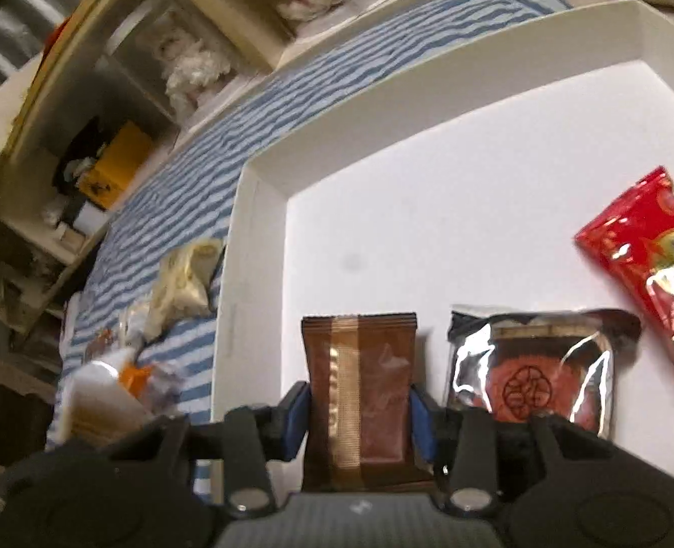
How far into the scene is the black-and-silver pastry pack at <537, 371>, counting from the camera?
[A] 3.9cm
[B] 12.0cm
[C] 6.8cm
B

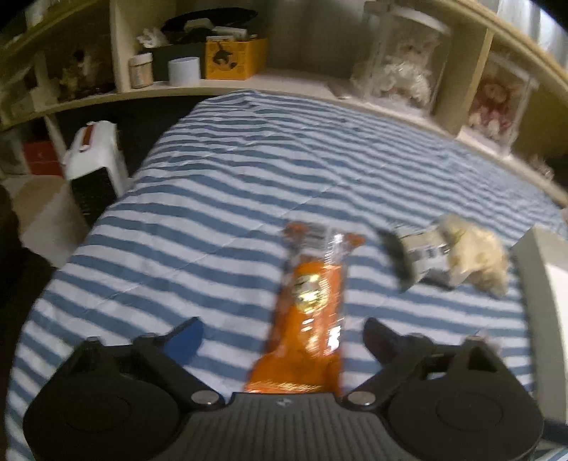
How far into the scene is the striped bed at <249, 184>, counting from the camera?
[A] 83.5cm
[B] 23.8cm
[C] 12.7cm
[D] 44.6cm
B

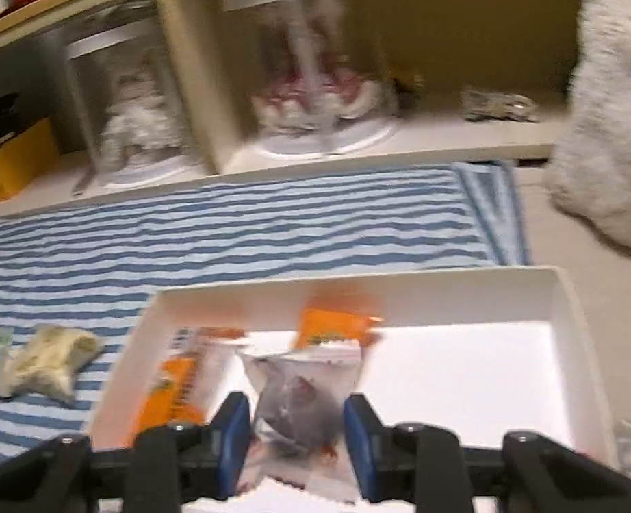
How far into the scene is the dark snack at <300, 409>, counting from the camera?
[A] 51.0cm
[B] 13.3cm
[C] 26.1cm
B

